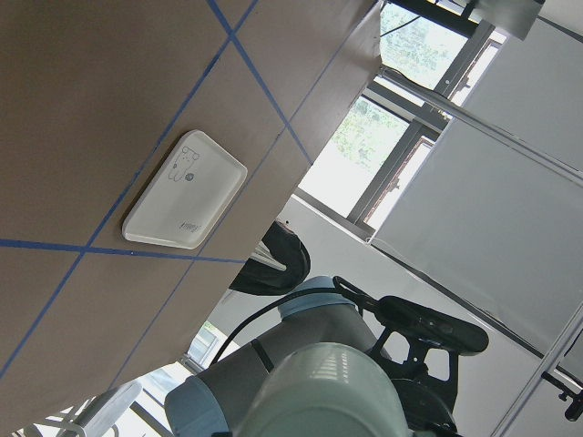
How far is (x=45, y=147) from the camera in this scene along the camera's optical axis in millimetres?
479

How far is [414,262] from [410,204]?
1.180 ft

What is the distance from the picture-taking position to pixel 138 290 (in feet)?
2.896

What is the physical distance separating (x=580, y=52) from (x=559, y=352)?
210.6 cm

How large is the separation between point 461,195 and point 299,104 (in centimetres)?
183.9

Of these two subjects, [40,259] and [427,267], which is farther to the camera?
[427,267]

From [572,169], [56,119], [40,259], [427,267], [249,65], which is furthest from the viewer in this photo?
[427,267]

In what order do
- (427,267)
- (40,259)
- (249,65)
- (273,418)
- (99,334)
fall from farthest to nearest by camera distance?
(427,267) → (99,334) → (249,65) → (40,259) → (273,418)

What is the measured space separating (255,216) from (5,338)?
714mm

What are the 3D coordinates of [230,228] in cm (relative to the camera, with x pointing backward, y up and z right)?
(-111.9, -2.3, -16.0)

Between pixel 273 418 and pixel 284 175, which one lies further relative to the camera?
pixel 284 175

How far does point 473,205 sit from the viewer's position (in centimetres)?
252.5

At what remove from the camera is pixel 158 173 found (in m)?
0.693

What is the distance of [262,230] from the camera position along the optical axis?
1.367 meters

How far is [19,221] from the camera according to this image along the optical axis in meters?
0.510

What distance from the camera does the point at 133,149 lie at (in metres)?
0.610

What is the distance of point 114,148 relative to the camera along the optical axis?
1.889ft

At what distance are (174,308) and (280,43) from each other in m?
0.711

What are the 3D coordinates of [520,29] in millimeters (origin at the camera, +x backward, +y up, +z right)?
(-1130, 513, 615)

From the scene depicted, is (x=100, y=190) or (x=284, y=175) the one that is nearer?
(x=100, y=190)

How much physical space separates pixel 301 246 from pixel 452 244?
3.247 feet

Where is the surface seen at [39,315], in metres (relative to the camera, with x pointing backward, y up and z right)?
(-0.651, -0.147, -0.389)

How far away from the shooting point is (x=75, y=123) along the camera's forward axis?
1.622 feet
